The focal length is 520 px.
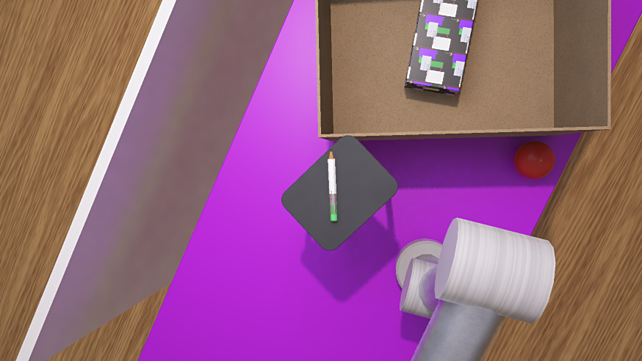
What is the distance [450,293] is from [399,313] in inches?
20.05

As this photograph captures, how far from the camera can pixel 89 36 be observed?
176.4cm

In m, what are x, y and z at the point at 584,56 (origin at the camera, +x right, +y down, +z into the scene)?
(0.396, -0.187, 0.782)

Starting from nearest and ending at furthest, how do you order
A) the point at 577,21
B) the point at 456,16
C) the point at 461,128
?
the point at 577,21
the point at 456,16
the point at 461,128

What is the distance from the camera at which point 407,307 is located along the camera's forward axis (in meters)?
0.76

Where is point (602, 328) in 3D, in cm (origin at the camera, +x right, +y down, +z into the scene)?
(88.3, 46.4, 162.8)

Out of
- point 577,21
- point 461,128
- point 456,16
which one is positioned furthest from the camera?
point 461,128

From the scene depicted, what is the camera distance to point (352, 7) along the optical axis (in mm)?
950

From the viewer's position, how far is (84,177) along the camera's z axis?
1.79 meters

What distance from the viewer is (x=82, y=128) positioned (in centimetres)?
178.2

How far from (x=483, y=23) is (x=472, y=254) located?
1.936ft

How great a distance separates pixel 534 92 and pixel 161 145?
697 millimetres

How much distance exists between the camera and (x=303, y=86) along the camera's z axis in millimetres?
969

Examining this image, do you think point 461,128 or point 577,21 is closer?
point 577,21

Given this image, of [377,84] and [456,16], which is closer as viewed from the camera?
[456,16]

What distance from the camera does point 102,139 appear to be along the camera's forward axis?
1777mm

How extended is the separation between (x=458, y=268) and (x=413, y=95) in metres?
0.53

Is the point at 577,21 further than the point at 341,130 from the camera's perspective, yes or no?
No

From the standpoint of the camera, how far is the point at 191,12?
879 millimetres

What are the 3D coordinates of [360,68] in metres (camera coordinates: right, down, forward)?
(0.072, -0.205, 0.953)

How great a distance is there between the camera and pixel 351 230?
694mm

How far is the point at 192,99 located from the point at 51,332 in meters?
0.50

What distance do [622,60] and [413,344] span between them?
1176 millimetres
